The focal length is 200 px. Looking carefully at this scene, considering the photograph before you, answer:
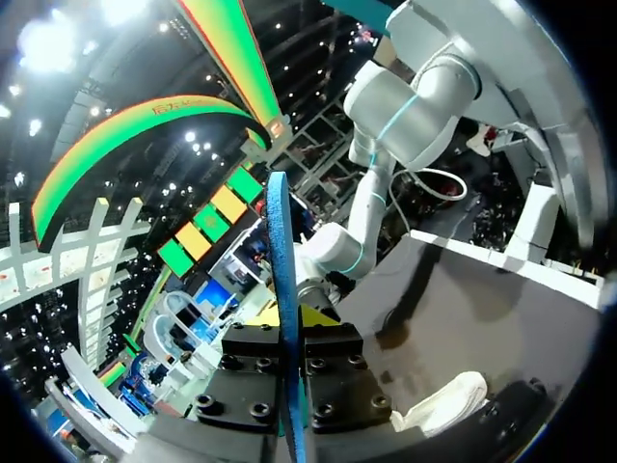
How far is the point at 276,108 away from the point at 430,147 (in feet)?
22.933

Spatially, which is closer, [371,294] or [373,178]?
[373,178]

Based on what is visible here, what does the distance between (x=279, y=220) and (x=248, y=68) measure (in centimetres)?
560.2

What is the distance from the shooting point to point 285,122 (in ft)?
22.113

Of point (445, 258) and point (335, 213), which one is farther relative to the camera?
point (335, 213)

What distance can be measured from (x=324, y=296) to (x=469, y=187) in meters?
2.372

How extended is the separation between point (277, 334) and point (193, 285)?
26.403 ft

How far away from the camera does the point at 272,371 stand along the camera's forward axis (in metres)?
0.069

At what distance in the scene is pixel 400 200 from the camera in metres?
2.311

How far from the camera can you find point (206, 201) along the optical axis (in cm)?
728.2

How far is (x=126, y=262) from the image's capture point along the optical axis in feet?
17.749

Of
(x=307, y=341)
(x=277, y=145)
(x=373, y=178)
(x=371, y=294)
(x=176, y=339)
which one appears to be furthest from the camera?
(x=277, y=145)

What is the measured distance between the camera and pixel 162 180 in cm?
505.4

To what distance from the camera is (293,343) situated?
87mm

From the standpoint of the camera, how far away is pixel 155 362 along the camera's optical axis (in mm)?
4129

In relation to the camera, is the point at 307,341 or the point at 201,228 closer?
the point at 307,341

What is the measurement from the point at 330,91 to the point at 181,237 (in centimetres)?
781.0

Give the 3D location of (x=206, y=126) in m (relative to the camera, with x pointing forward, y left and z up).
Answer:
(4.775, 2.608, 2.870)

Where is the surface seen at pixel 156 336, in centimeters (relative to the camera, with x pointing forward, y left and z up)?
(417.8, 410.5, -305.7)

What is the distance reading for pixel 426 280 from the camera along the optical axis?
58.0 centimetres

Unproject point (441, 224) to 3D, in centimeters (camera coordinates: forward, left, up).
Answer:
(185.2, -154.2, 5.7)

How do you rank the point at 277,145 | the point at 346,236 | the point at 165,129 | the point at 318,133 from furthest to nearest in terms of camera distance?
1. the point at 277,145
2. the point at 165,129
3. the point at 318,133
4. the point at 346,236

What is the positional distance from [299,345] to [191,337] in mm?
6115
